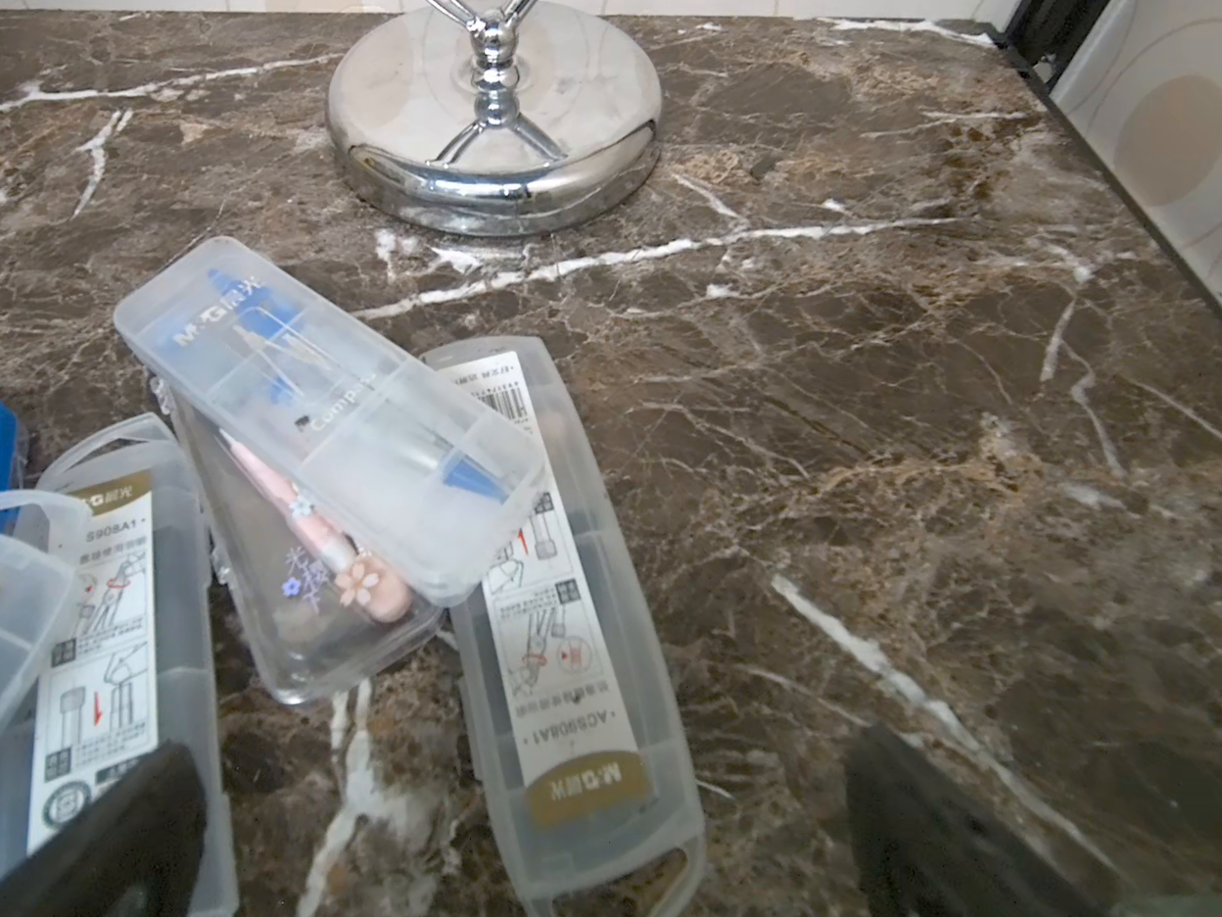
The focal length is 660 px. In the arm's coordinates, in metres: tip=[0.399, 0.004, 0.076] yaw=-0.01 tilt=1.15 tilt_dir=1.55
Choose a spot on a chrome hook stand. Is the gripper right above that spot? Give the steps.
Chrome hook stand: at (500, 134)
Spot straight below the gripper: (520, 825)
Error right in the picture ~ -0.009 m
Error up in the picture ~ 0.213 m
Picture right, in the arm's axes = (cos(yaw), sin(yaw)) = (cos(-0.01), sin(-0.01)) = (1.000, -0.010)
Picture up, in the arm's axes = (-sin(yaw), cos(yaw)) = (0.010, 1.000)
Move = error right * picture right + error up * picture up = -0.009 * (1.000, -0.010) + 0.213 * (0.010, 1.000) = (-0.007, 0.213) m
New position = tip + move = (0.399, 0.004) + (-0.007, 0.213) = (0.392, 0.217) m
Length of the move = sqrt((-0.007)**2 + 0.213**2) = 0.213 m
Lined up (within 0.02 m)? 0.213 >= 0.02, so no
